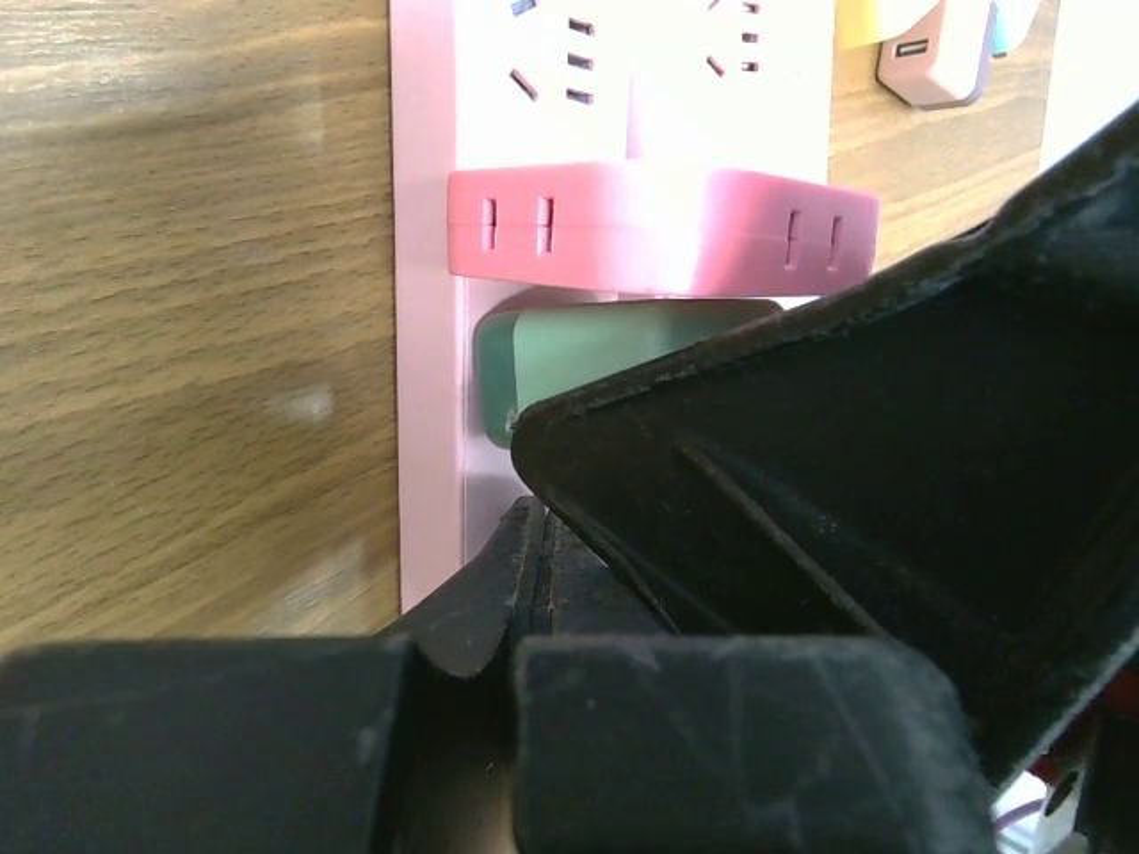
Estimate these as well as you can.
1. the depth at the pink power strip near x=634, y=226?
8.9 centimetres
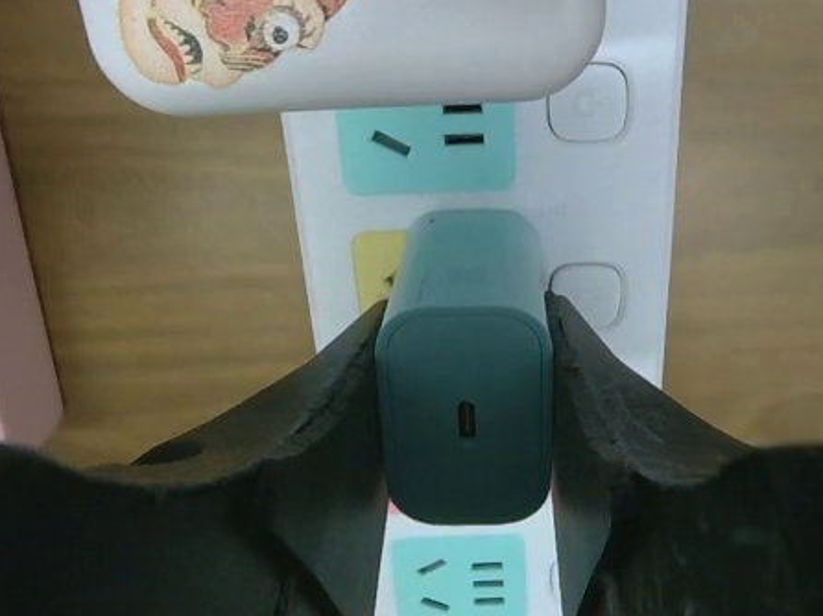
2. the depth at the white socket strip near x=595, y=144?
14.7 centimetres
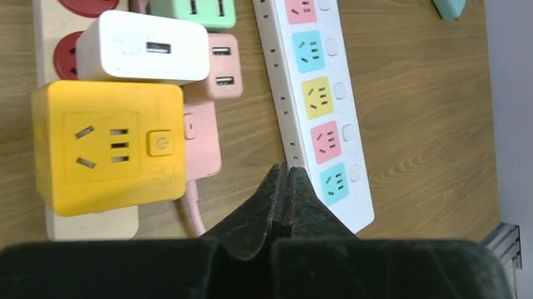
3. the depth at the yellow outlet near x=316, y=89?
33.2 centimetres
